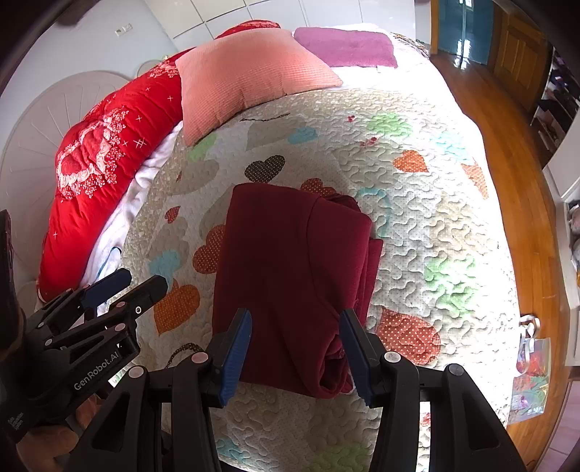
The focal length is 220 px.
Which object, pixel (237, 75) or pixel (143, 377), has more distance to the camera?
I'd go with pixel (237, 75).
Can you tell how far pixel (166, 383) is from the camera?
Estimated at 2.6 in.
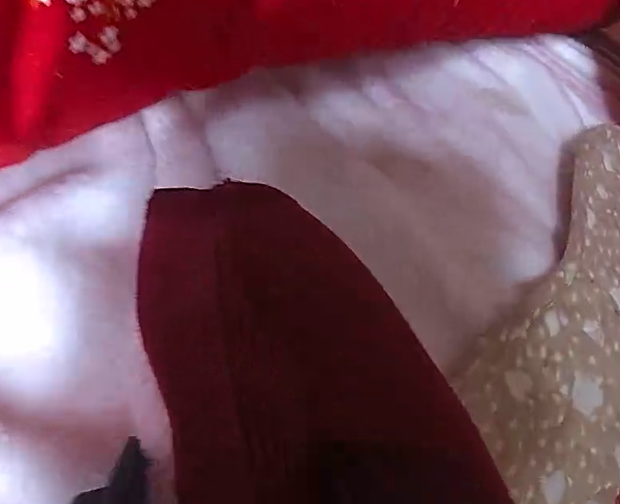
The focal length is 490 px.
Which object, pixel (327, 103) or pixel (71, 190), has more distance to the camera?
I'd go with pixel (327, 103).
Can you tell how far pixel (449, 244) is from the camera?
Estimated at 7.8 in.
